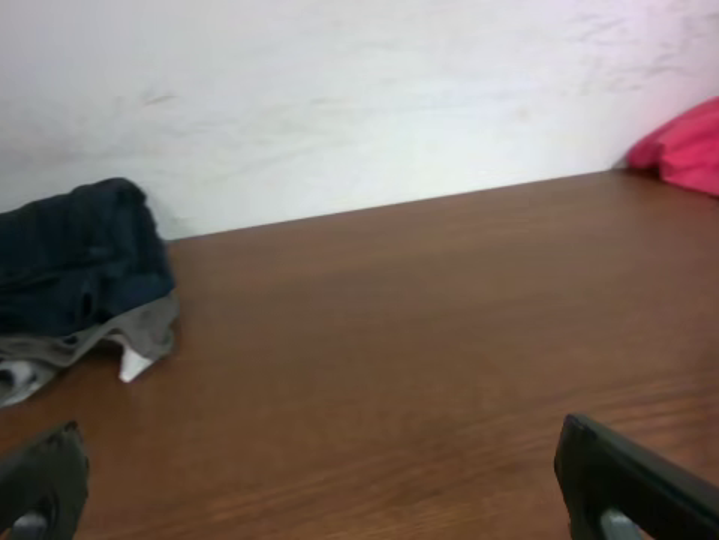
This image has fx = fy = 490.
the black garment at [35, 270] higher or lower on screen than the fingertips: Higher.
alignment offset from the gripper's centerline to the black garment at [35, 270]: 24.7 cm left, 10.8 cm down.
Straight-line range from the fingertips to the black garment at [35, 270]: 40.2 cm.
